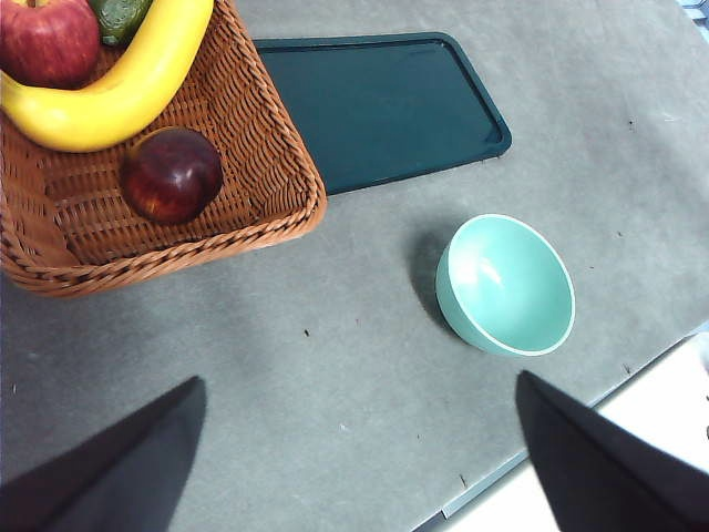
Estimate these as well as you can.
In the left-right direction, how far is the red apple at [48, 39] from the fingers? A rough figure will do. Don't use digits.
left twenty centimetres
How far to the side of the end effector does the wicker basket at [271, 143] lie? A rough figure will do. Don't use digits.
left seven centimetres
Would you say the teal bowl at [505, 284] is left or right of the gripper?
right
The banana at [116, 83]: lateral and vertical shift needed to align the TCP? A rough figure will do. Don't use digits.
left sixteen centimetres / up seven centimetres
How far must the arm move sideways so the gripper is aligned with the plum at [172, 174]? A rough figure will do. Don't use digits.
left twelve centimetres
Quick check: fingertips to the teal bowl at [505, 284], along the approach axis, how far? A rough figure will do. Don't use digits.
thirty-two centimetres
